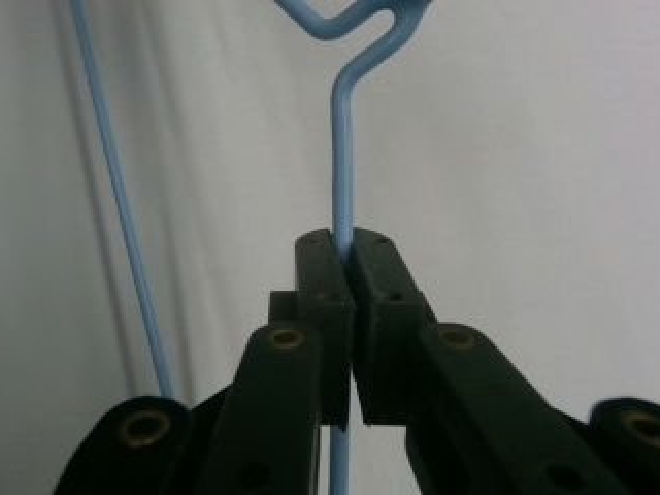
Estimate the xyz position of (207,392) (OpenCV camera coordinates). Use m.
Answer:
(-0.056, 0.066, 0.199)

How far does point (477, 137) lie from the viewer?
0.276 meters

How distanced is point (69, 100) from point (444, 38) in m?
0.224

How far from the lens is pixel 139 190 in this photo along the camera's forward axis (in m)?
0.214

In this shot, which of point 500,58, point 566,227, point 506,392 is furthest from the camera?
point 500,58

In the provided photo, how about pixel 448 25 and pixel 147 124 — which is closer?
pixel 147 124

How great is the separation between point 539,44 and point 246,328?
0.886 feet

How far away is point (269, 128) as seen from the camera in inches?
9.49

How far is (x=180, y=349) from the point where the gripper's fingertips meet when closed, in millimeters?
119

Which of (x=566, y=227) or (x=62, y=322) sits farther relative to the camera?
(x=566, y=227)

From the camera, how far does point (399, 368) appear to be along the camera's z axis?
81 millimetres

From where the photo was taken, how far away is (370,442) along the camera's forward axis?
213 mm

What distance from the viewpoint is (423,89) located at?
0.275 metres

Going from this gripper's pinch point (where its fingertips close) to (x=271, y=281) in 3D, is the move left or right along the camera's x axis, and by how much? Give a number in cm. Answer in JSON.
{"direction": "left", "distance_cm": 3.0}

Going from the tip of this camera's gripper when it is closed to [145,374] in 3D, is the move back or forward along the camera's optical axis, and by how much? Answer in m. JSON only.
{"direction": "forward", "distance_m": 0.081}

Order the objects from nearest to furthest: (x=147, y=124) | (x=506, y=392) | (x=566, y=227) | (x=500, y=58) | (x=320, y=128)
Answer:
1. (x=506, y=392)
2. (x=147, y=124)
3. (x=320, y=128)
4. (x=566, y=227)
5. (x=500, y=58)

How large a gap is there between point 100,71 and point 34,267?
0.106 m

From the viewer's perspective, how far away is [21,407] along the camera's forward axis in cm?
17.7

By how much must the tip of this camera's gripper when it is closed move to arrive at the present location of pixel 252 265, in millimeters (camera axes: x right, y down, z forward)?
(-39, 2, 107)

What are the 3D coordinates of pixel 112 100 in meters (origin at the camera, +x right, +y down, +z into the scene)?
(-0.112, -0.076, 0.221)

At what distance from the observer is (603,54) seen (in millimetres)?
323

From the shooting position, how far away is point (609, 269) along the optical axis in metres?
0.276

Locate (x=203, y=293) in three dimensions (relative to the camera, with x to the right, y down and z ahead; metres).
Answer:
(-0.061, 0.022, 0.210)

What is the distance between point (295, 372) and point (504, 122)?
264 mm

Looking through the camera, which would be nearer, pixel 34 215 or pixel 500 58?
pixel 34 215

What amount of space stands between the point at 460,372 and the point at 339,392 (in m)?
0.023

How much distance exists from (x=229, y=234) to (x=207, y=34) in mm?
117
